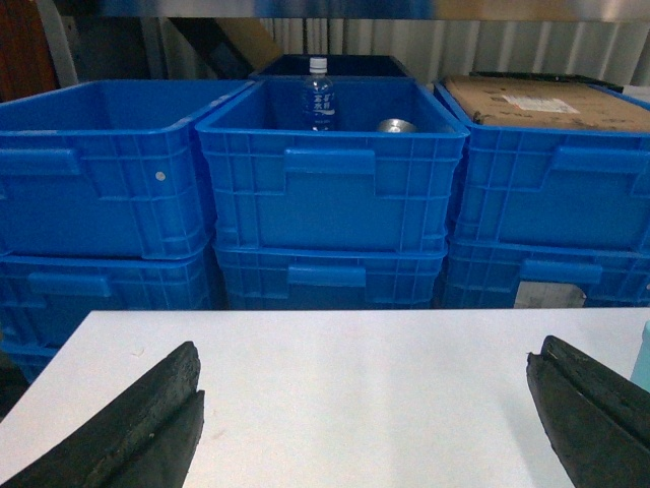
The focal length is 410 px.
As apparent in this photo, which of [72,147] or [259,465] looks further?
[72,147]

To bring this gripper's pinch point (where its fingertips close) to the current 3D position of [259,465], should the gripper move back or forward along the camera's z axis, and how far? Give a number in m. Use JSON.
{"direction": "forward", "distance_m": 0.237}

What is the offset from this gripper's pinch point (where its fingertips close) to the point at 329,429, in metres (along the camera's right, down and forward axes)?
(-0.013, 0.134, 0.267)

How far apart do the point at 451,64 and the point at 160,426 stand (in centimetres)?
208.7

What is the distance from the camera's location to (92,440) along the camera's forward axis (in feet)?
0.221

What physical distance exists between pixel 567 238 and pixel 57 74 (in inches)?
37.39

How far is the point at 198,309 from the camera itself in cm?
55.7

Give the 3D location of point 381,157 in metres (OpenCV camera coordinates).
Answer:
(0.053, -0.111, 0.465)

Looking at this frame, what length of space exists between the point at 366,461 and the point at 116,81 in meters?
0.768

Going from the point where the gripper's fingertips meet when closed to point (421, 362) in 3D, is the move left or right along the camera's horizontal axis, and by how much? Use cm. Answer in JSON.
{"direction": "right", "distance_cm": 8.5}

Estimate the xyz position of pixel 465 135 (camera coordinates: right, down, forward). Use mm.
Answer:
(146, -133, 455)

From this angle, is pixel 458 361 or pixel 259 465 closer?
pixel 259 465

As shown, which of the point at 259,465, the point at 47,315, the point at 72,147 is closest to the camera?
the point at 259,465

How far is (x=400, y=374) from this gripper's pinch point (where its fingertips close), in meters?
0.345

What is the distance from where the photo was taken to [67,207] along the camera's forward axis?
1.564ft

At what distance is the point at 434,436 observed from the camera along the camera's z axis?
361mm

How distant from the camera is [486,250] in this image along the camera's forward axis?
1.850ft

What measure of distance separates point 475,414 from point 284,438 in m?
0.177

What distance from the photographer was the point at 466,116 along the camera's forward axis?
0.540m

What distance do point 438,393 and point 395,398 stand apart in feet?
0.140

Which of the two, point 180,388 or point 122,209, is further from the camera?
point 122,209

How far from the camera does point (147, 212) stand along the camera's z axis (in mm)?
475

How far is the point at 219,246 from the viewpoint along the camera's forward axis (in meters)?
0.540

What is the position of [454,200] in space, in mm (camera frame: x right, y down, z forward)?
(163, -74, 559)

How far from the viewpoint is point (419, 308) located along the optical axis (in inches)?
22.76

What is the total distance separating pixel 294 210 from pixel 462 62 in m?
1.709

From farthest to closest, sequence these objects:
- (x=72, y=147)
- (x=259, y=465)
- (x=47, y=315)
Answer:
1. (x=47, y=315)
2. (x=72, y=147)
3. (x=259, y=465)
